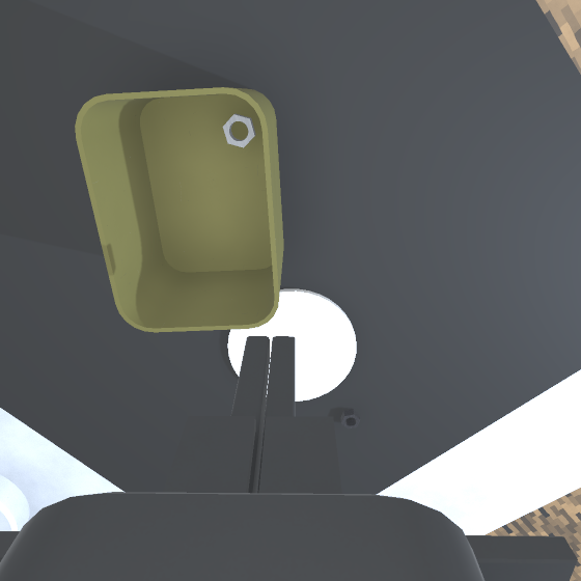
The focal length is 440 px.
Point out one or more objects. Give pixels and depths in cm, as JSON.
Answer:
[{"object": "coaster", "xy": [314, 340], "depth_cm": 31.2}, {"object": "nut", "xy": [229, 134], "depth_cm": 24.9}, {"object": "bin", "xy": [186, 206], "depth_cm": 27.5}]

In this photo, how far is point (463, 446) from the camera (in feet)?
1.174

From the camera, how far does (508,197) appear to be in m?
0.273

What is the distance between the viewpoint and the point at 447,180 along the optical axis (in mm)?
269

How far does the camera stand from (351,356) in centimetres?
31.7

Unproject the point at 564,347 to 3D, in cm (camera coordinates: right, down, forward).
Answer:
(19.7, 4.1, 31.6)

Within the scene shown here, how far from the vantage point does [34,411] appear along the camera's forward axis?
34.7cm

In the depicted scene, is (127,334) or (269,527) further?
(127,334)

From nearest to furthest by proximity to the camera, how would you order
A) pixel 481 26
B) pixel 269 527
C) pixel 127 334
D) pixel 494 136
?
1. pixel 269 527
2. pixel 481 26
3. pixel 494 136
4. pixel 127 334

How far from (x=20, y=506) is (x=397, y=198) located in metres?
0.403

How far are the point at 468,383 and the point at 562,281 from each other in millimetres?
97

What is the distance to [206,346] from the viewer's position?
0.320 metres

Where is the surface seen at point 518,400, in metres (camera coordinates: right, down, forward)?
(0.174, 0.084, 0.336)

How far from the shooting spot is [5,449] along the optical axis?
367 mm

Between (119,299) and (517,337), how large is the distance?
0.266 metres

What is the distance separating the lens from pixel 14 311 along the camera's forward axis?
31.1 cm

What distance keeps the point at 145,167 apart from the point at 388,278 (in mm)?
169
